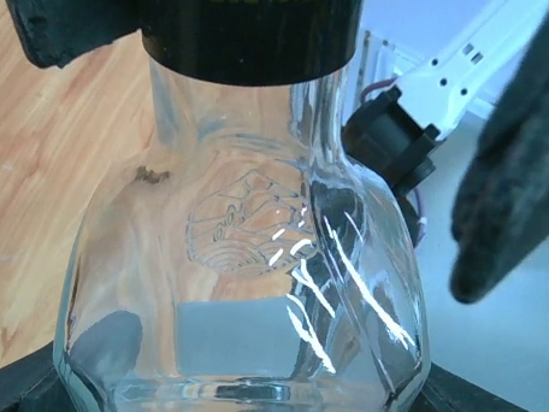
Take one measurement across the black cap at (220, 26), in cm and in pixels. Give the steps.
Real size ≈ 3.2 cm
Edge pixels: (141, 26), (358, 26)
Apparent size = 358 - 141 = 217 px
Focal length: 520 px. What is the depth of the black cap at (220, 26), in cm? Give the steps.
Distance = focal length × real size / apparent size = 520 × 3.2 / 217 = 7.7 cm
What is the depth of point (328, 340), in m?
0.089
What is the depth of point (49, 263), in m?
0.441
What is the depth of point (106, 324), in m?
0.091
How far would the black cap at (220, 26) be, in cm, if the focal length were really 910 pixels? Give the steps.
Distance = focal length × real size / apparent size = 910 × 3.2 / 217 = 13.4 cm
